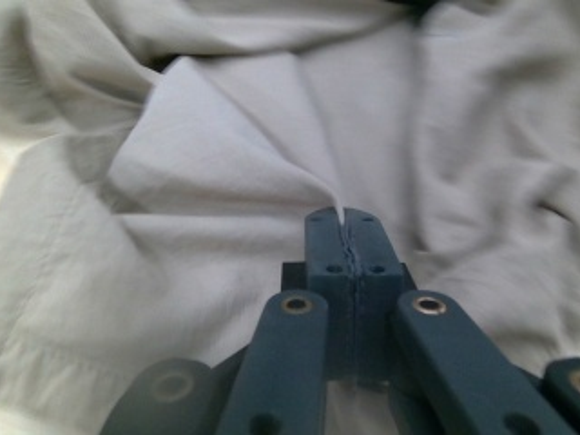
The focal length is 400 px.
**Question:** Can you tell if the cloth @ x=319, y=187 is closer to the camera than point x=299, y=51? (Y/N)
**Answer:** Y

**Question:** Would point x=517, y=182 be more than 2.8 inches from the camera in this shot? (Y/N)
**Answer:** Y

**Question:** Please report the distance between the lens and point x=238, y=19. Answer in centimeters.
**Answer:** 18.4 centimeters

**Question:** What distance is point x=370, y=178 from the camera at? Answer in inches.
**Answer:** 5.7 inches

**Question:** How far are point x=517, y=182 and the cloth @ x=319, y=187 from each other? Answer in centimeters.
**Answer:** 6.7 centimeters

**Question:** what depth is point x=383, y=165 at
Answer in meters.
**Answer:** 0.149 meters

